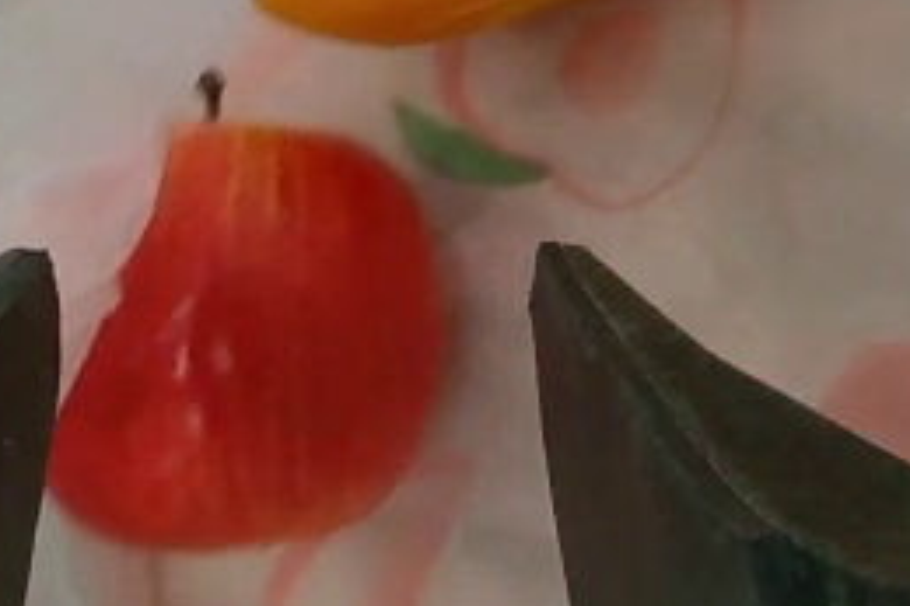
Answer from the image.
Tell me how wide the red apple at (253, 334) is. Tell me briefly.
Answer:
Best guess: 2.3 inches.
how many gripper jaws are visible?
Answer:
two gripper jaws are visible.
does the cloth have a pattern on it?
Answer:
yes, it has faded pink shapes and a bit of green on it.
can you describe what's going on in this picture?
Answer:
a shiny red fruit with a short dark stem, probably a fake apple or pear, is lying on a pale cloth with faded pink patterns. the dark jaws of a gripper sit on either side of it. part of something yellow-orange peeks in at the top edge.
